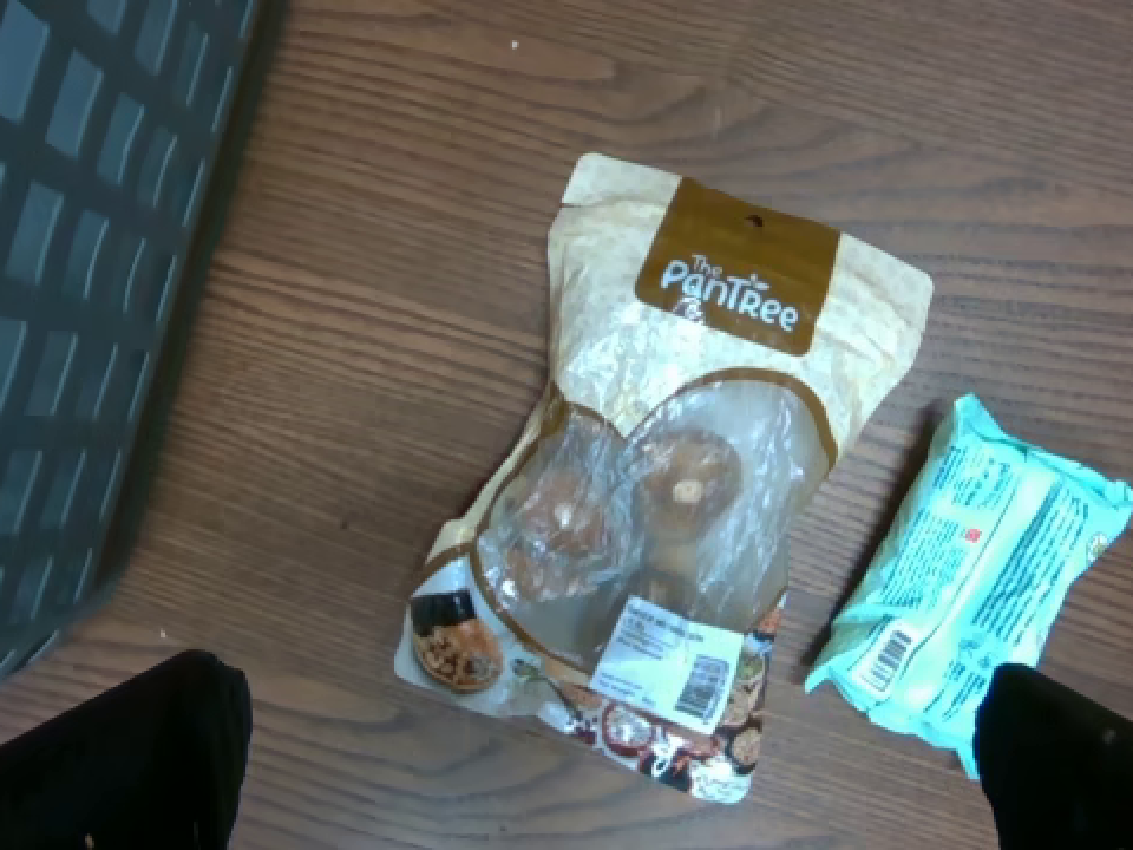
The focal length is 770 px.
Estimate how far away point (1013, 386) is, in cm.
31.4
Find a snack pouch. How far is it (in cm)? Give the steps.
Location: (735, 319)
Edge pixels: (564, 732), (765, 207)
Apparent size = √((765 - 564)² + (732 - 207)²) = 562 px
Real size ≈ 21.8 cm
Distance from the camera = focal length × real size / apparent size = 770 × 21.8 / 562 = 29.9 cm
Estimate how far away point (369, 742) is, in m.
0.312
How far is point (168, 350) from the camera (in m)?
0.303
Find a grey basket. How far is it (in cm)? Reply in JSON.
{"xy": [48, 119], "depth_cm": 19.3}
